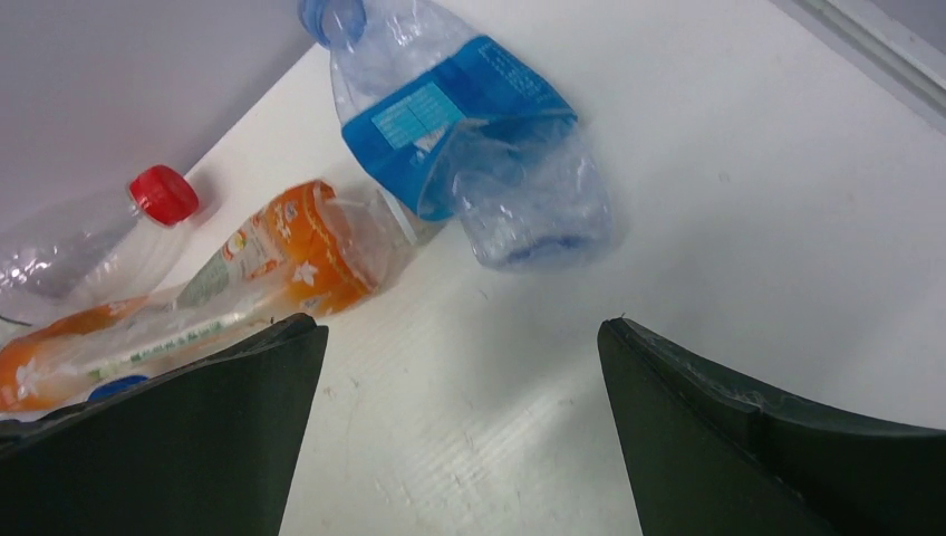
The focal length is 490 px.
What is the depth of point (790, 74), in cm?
20.2
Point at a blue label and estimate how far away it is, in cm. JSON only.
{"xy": [481, 94], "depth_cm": 21.3}
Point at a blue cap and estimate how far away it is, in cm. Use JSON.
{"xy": [329, 25], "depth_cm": 25.4}
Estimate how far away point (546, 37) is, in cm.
23.9
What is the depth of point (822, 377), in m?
0.183
